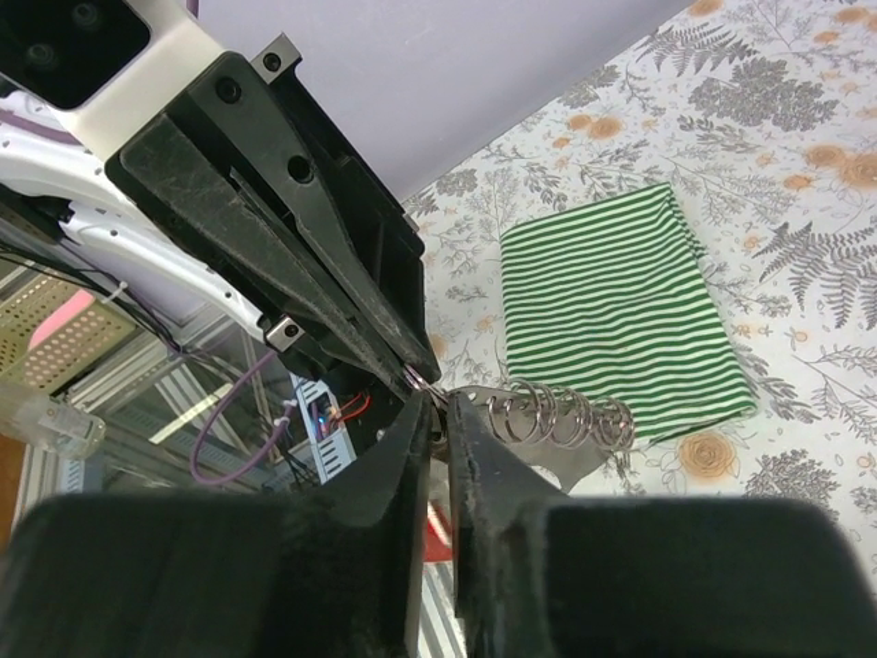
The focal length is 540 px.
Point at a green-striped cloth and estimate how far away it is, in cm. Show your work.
Location: (610, 311)
Edge pixels: (509, 360), (707, 294)
Apparent size = sqrt((707 - 509)^2 + (360 - 294)^2) = 209 px
True size: about 18.8 cm
Distance = focal length * true size / apparent size = 540 * 18.8 / 209 = 48.6 cm
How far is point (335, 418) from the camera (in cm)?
58.9
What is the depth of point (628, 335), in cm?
48.6
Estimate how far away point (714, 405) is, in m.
0.41
